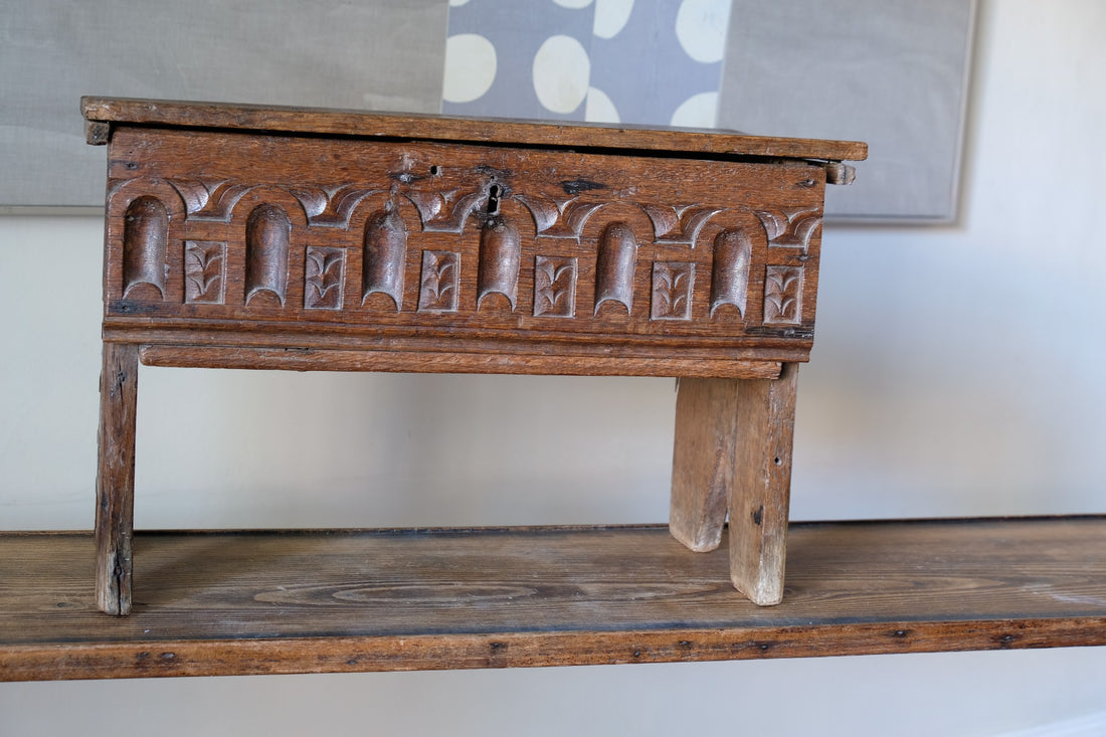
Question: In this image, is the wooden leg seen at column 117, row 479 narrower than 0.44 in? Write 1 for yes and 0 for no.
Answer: 0

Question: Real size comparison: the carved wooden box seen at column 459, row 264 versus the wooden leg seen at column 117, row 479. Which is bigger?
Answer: carved wooden box

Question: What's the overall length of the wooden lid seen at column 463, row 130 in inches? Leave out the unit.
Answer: 19.8

